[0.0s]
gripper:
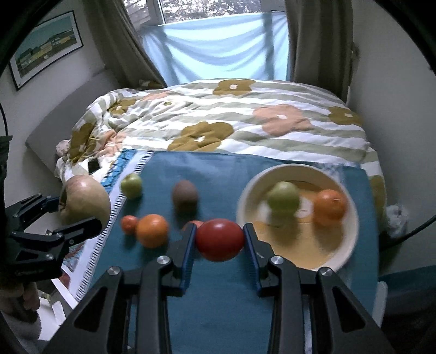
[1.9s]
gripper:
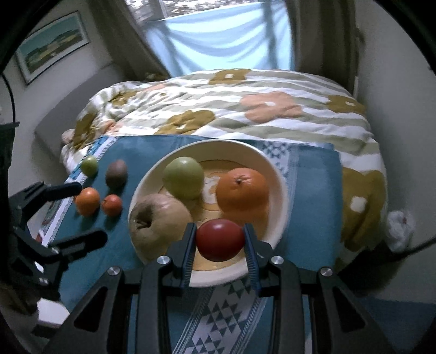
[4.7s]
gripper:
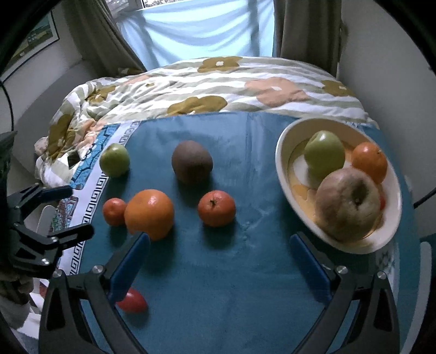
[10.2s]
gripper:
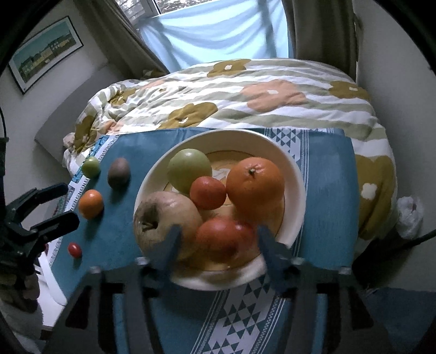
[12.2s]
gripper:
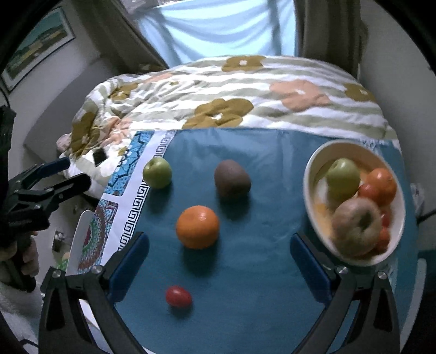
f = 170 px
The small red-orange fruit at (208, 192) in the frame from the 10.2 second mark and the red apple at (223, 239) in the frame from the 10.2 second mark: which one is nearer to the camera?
The red apple

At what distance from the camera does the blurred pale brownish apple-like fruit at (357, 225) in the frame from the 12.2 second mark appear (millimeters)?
Roughly 129mm

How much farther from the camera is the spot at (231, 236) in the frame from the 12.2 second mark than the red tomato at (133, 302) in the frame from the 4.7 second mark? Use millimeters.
99mm

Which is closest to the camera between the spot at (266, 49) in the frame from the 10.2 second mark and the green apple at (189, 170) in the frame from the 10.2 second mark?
The green apple at (189, 170) in the frame from the 10.2 second mark

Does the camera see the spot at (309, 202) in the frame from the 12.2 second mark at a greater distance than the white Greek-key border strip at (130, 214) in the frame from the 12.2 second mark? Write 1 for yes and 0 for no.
0

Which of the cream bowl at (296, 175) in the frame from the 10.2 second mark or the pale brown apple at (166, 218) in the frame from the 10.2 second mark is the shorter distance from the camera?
The pale brown apple

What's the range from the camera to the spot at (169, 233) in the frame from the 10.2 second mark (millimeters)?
Roughly 101mm

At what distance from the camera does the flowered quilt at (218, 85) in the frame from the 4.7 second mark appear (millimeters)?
Roughly 685mm

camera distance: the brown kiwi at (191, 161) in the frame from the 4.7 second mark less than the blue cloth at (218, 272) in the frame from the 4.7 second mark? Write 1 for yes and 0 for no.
0

